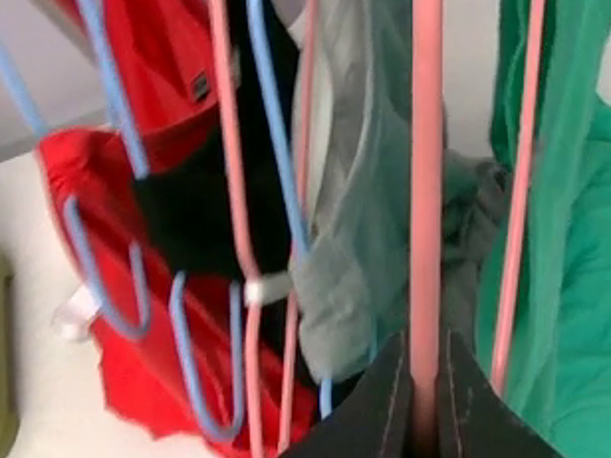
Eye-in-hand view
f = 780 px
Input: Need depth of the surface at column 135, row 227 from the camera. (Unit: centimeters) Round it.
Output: Seen from the camera, the surface at column 135, row 227 lies at a depth of 33 cm.
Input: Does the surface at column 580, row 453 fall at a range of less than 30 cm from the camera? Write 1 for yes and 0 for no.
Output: 0
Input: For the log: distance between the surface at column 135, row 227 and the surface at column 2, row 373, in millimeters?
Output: The real-world distance between the surface at column 135, row 227 and the surface at column 2, row 373 is approximately 399 mm.
